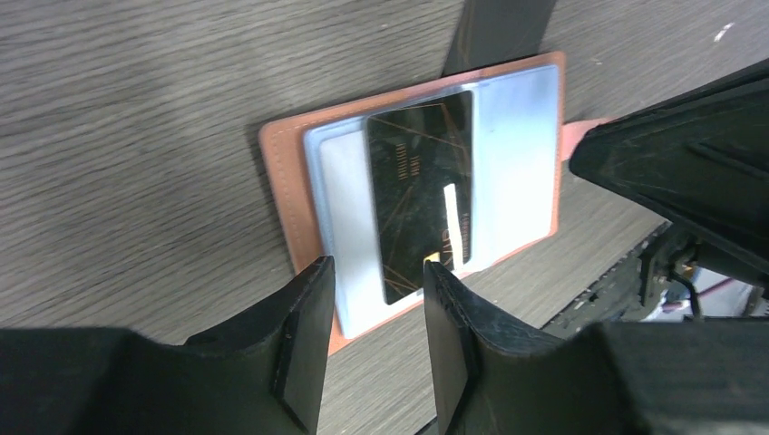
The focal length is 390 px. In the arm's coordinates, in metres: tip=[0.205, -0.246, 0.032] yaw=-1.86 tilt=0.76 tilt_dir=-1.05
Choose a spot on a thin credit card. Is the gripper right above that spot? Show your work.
Thin credit card: pixel (420, 135)
Where the gripper would land: (359, 255)
Gap right in the picture: about 0.027 m
Gap up in the picture: about 0.047 m
Picture right, in the arm's axes = (cos(yaw), sin(yaw)) = (cos(-1.86), sin(-1.86)) = (-0.285, -0.958)
Picture up, in the arm's axes = (-sin(yaw), cos(yaw)) = (0.958, -0.285)
Move = gap right * picture right + gap up * picture up = 0.027 * (-0.285, -0.958) + 0.047 * (0.958, -0.285) = (0.037, -0.039) m
New position = tip + move = (0.205, -0.246) + (0.037, -0.039) = (0.242, -0.285) m
Length of the move = sqrt(0.037^2 + (-0.039)^2) = 0.054 m
Lined up (within 0.02 m)? 0.054 >= 0.02, so no
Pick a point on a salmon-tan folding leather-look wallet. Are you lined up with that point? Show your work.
Salmon-tan folding leather-look wallet: pixel (284, 133)
Where the gripper would land: (359, 255)
Gap right in the picture: about -0.027 m
Gap up in the picture: about 0.051 m
Picture right, in the arm's axes = (cos(yaw), sin(yaw)) = (cos(-1.86), sin(-1.86)) = (-0.285, -0.958)
Picture up, in the arm's axes = (-sin(yaw), cos(yaw)) = (0.958, -0.285)
Move = gap right * picture right + gap up * picture up = -0.027 * (-0.285, -0.958) + 0.051 * (0.958, -0.285) = (0.057, 0.011) m
New position = tip + move = (0.205, -0.246) + (0.057, 0.011) = (0.262, -0.235) m
Length of the move = sqrt(0.057^2 + 0.011^2) = 0.058 m
Lined up (within 0.02 m)? 0.058 >= 0.02, so no
